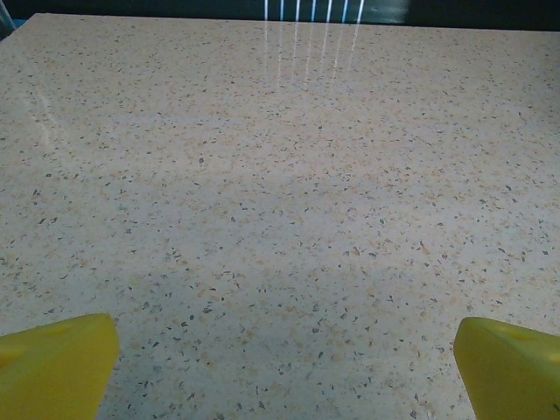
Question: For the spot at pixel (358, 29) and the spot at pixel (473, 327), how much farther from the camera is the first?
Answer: around 0.301 m

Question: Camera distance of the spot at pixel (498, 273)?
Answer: around 0.186 m

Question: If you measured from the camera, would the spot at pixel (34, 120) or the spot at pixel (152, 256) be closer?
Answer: the spot at pixel (152, 256)

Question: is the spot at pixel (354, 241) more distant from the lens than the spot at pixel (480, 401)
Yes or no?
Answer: yes

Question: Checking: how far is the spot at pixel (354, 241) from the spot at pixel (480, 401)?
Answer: around 0.117 m

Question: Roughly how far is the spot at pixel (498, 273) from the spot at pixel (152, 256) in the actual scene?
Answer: around 0.189 m

